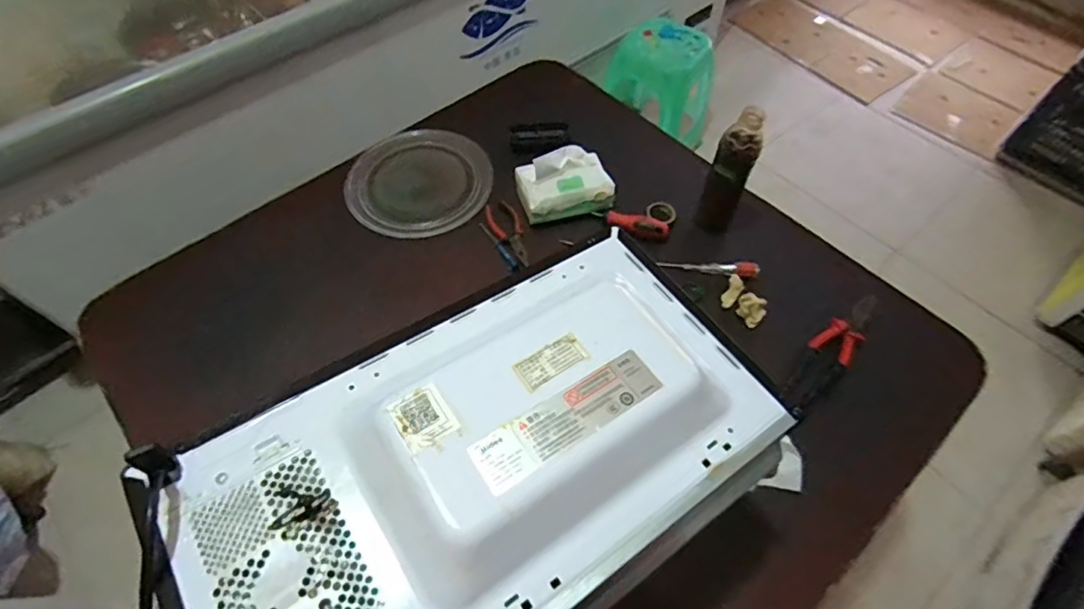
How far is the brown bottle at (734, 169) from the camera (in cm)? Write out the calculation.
Edge pixels: (757, 107), (704, 230)
True span across the view ≈ 20.2 cm
Apparent span = √((757 − 704)² + (230 − 107)²) = 134 px
Focal length ≈ 540 px
Distance from the camera = focal length × true span ÷ apparent span = 540 × 20.2 ÷ 134 = 81.4 cm
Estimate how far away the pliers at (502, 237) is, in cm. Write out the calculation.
Edge pixels: (488, 204), (526, 267)
True span across the view ≈ 11.9 cm
Apparent span = √((526 − 488)² + (267 − 204)²) = 74 px
Distance from the camera = focal length × true span ÷ apparent span = 540 × 11.9 ÷ 74 = 86.8 cm
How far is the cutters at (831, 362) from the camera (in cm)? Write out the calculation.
Edge pixels: (876, 303), (782, 398)
True span across the view ≈ 18.9 cm
Apparent span = √((876 − 782)² + (398 − 303)²) = 134 px
Distance from the camera = focal length × true span ÷ apparent span = 540 × 18.9 ÷ 134 = 76.2 cm
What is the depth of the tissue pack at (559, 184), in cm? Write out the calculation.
Edge pixels: (518, 196), (610, 176)
True span across the view ≈ 15.4 cm
Apparent span = √((610 − 518)² + (196 − 176)²) = 94 px
Distance from the camera = focal length × true span ÷ apparent span = 540 × 15.4 ÷ 94 = 88.5 cm
